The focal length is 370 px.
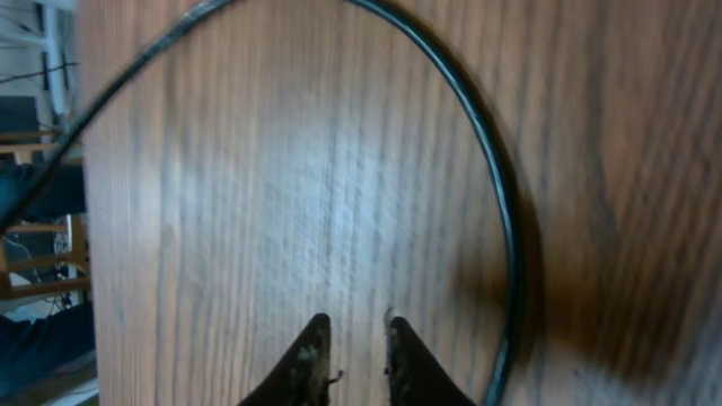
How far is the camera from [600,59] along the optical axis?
0.10 m

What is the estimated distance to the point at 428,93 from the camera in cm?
11.9

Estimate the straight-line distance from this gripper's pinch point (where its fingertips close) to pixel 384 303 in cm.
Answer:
4.0

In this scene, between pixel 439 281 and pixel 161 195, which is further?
pixel 161 195

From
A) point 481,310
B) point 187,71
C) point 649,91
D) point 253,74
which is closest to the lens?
point 649,91

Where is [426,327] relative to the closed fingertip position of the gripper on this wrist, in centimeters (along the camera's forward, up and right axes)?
(3.1, -0.9, 2.3)

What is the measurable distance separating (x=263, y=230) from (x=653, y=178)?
0.14 m

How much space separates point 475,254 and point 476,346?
1.20 inches

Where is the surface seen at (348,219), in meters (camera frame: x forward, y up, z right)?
(0.138, -0.006, -0.005)

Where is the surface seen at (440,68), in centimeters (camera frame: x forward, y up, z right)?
(11.2, 4.2, 2.4)

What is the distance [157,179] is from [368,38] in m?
0.14

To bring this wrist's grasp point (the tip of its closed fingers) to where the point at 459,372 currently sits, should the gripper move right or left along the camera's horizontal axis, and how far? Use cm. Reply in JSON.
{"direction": "right", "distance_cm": 3.4}

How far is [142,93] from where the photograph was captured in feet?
0.65

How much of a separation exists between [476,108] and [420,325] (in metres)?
0.07

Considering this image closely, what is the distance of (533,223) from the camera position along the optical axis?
0.11 meters

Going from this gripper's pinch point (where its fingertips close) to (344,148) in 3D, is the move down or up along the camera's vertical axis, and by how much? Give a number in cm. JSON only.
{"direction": "up", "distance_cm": 5.4}

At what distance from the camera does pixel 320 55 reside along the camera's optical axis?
138mm

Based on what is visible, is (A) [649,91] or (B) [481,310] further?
(B) [481,310]

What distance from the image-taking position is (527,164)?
4.18 inches

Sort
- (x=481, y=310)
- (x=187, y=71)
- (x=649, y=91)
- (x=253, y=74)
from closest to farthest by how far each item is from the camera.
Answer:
(x=649, y=91)
(x=481, y=310)
(x=253, y=74)
(x=187, y=71)

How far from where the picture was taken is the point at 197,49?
17.2 centimetres

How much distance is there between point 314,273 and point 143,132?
13.2 centimetres

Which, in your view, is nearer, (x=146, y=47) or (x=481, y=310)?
(x=481, y=310)

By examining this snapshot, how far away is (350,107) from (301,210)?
0.04 m

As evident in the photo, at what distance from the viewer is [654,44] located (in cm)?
8.9

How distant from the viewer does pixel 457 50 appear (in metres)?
0.11

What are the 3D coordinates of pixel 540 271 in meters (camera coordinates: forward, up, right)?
(0.107, -0.020, 0.052)
